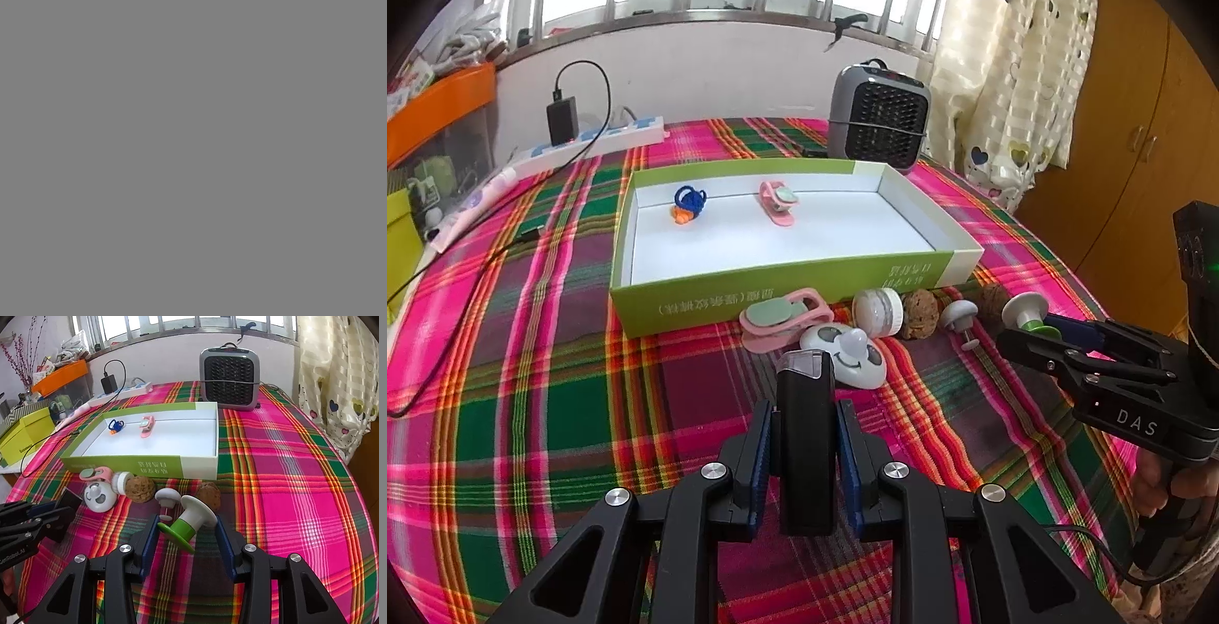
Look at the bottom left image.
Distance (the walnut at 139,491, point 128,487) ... 13 millimeters
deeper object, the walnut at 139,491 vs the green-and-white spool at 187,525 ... the walnut
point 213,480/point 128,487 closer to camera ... point 128,487
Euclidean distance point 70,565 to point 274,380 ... 743 millimeters
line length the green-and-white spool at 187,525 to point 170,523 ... 47 millimeters
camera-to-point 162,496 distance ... 144 millimeters
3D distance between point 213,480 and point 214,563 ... 90 millimeters
